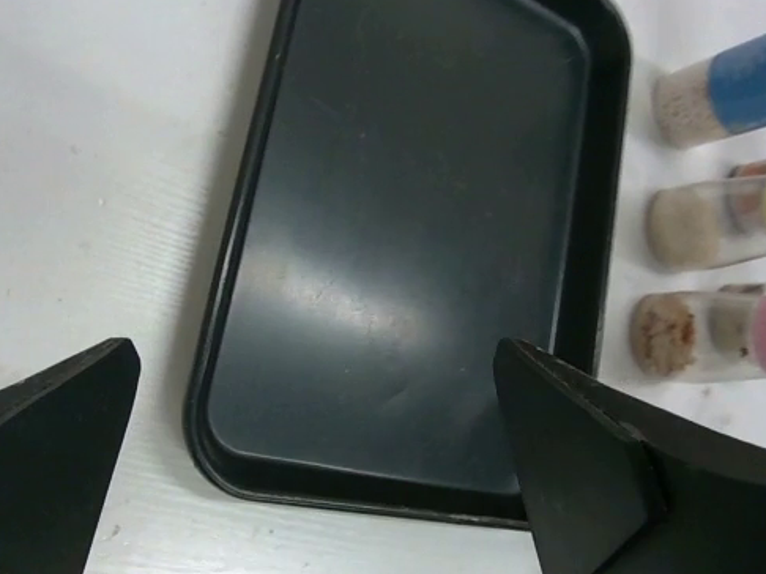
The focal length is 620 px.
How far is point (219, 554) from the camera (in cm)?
27.9
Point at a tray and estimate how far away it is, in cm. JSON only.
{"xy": [424, 208], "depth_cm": 34.6}
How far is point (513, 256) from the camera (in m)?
0.375
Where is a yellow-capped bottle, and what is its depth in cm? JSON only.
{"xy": [708, 224], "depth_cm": 40.3}
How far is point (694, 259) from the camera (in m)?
0.419
